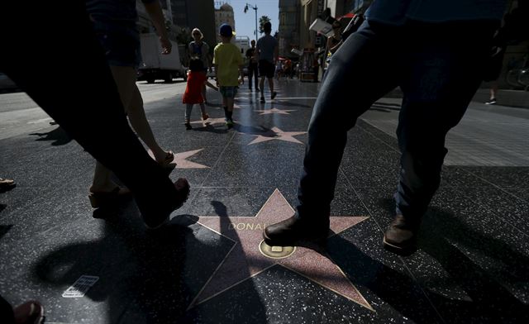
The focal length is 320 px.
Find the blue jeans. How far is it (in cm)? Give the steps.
Position in the image: (421, 113)
Edges: (297, 216), (466, 22)
Size in pixels = sqrt((466 - 297)^2 + (216 - 22)^2) = 257 px
Physical size: about 89.3 cm
Depth = focal length * physical size / size in pixels = 320 * 89.3 / 257 = 111.2 cm
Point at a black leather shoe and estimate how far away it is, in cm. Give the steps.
Position in the image: (295, 231)
Edges: (263, 235), (328, 228)
Size in pixels = sqrt((328 - 263)^2 + (235 - 228)^2) = 65 px
Physical size: about 26.6 cm
Depth = focal length * physical size / size in pixels = 320 * 26.6 / 65 = 131.0 cm
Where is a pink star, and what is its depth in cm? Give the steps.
Position in the image: (259, 262)
Edges: (199, 222), (364, 298)
Size in pixels = sqrt((364 - 199)^2 + (298 - 222)^2) = 182 px
Physical size: about 70.8 cm
Depth = focal length * physical size / size in pixels = 320 * 70.8 / 182 = 124.5 cm
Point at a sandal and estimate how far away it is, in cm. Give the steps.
Position in the image: (108, 197)
Edges: (90, 202), (130, 191)
Size in pixels = sqrt((130 - 90)^2 + (202 - 191)^2) = 41 px
Physical size: about 20.7 cm
Depth = focal length * physical size / size in pixels = 320 * 20.7 / 41 = 161.6 cm
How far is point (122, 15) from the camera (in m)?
1.424
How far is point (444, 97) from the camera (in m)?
1.059
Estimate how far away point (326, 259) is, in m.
1.225
